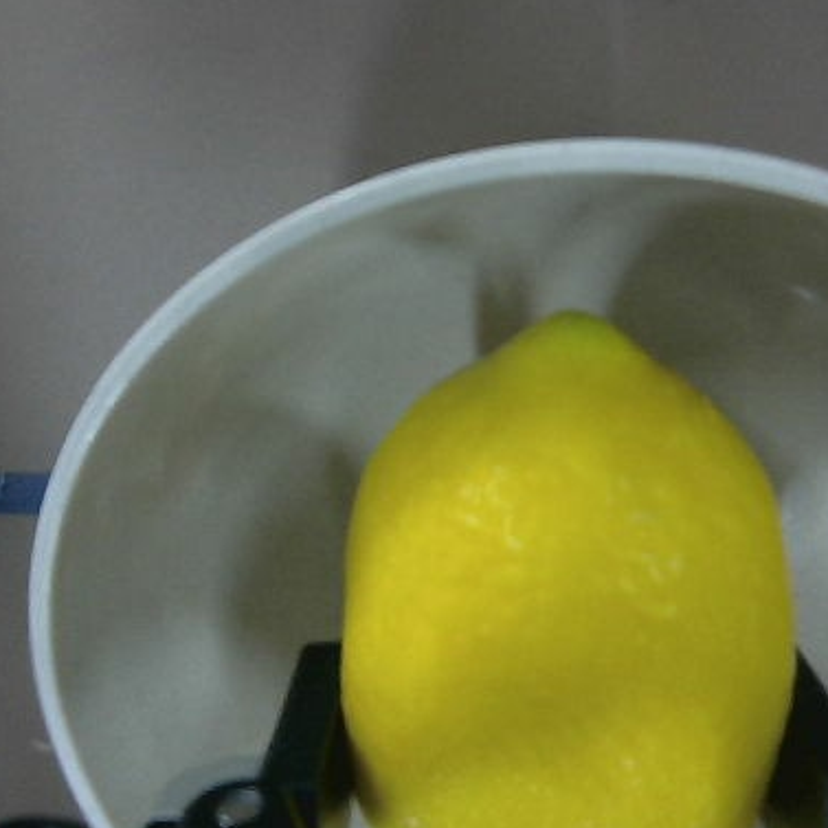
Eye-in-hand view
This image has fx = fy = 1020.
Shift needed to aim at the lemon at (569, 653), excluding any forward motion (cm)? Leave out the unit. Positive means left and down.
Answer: [+0.0, -2.2]
